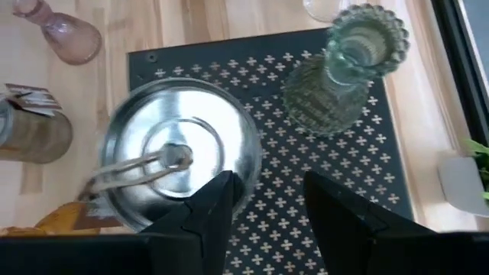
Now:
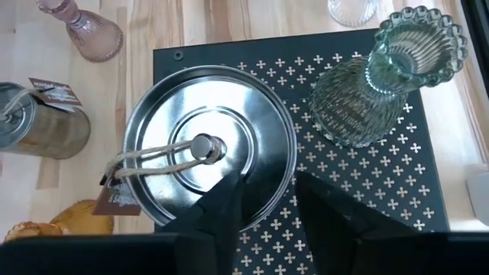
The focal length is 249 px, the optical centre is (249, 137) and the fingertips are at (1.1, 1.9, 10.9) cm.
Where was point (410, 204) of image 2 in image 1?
[377, 191]
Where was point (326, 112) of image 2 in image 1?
[296, 107]
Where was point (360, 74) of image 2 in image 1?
[322, 69]
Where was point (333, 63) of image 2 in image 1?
[302, 59]
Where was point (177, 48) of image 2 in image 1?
[152, 50]
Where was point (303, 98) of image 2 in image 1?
[275, 95]
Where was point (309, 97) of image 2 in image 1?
[280, 93]
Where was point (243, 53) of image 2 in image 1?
[217, 53]
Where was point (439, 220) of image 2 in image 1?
[404, 205]
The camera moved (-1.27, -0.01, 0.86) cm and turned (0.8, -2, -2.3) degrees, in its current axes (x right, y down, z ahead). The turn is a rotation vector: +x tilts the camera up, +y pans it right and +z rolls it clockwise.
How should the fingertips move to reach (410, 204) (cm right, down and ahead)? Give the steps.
In image 1: (377, 191)
Lens distortion: small
Corrected for the turn = (377, 191) rotated by (-0.8, 2, 2.3) degrees = (386, 201)
Shift in x = 386 - 410 = -24 px
Pixels from centre = 386 - 249 = 137 px
Depth = (focal length · move right - pixels from centre · move ahead) / shift = (249 · (-1.27) - 137 · 0.86) / (-24) = (-316.23 - 117.82) / (-24) = -434.05 / (-24) = 18.1 cm
Right of the camera ≈ 11.9 cm
Down from the camera ≈ 4.9 cm
Offset = (right, down, depth) - fingertips = (11.9, 4.9, 18.1) - (1.1, 1.9, 10.9) = (10.8, 3.0, 7.2) cm
Would closing now pinch that exact spot? no
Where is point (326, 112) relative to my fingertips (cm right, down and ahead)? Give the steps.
In image 1: (296, 107)
Lens distortion: small
Corrected for the turn = (296, 107) rotated by (-0.8, 2, 2.3) degrees = (306, 112)
Shift in x = 306 - 326 = -20 px
Pixels from centre = 306 - 249 = 57 px
Depth = (focal length · move right - pixels from centre · move ahead) / shift = (249 · (-1.27) - 57 · 0.86) / (-20) = (-316.23 - 49.02) / (-20) = -365.25 / (-20) = 18.3 cm
Right of the camera = (x - centre x) · depth / focal length = (326 - 249) · 18.3 / 249 = 5.7 cm
Down from the camera = (y - centre y) · depth / focal length = (112 - 137) · 18.3 / 249 = -1.8 cm
Offset = (right, down, depth) - fingertips = (5.7, -1.8, 18.3) - (1.1, 1.9, 10.9) = (4.6, -3.7, 7.4) cm
Would closing now pinch that exact spot? no
